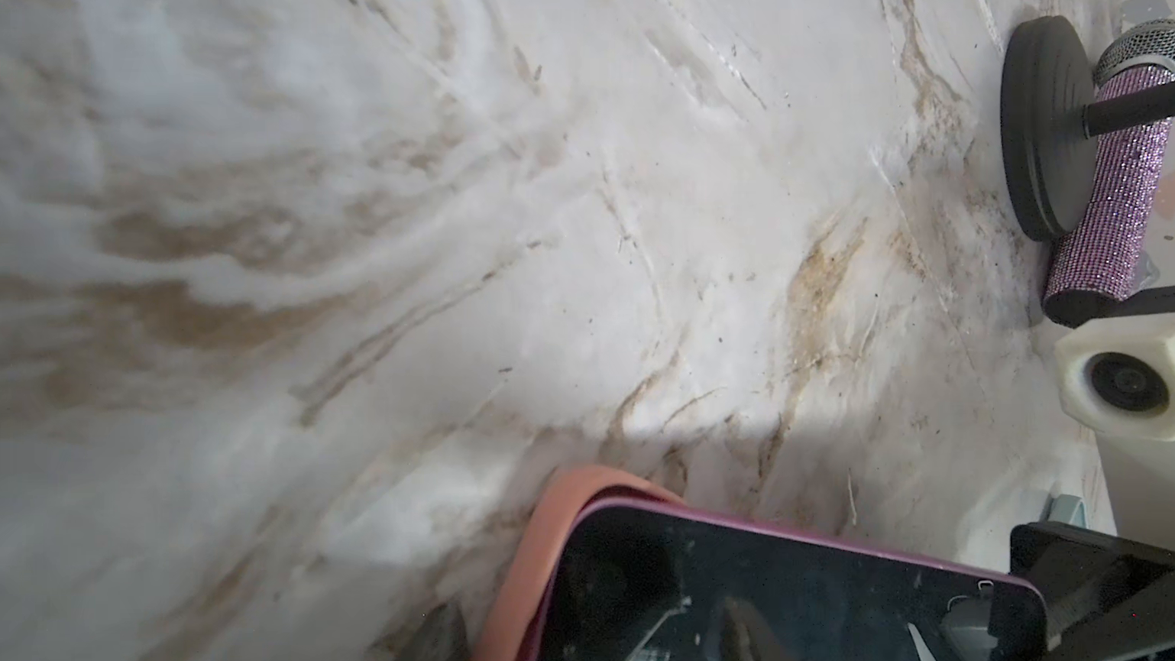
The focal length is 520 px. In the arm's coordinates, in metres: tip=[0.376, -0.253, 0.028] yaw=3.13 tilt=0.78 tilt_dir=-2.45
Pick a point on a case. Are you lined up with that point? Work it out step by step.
Case: pixel (550, 522)
Spot straight below the gripper: (578, 632)
Offset right in the image ~ -0.003 m
Offset up in the image ~ 0.019 m
Image right, in the arm's axes = (cos(yaw), sin(yaw)) = (cos(3.13), sin(3.13)) = (-1.000, 0.012)
Image up, in the arm's axes = (-sin(yaw), cos(yaw)) = (-0.012, -1.000)
Move = offset right * image right + offset up * image up = -0.003 * (-1.000, 0.012) + 0.019 * (-0.012, -1.000) = (0.003, -0.019) m
New position = tip + move = (0.376, -0.253) + (0.003, -0.019) = (0.379, -0.272) m
Distance to move = sqrt(0.003**2 + (-0.019)**2) = 0.019 m
Lined up (within 0.02 m)? 0.019 < 0.02, so yes
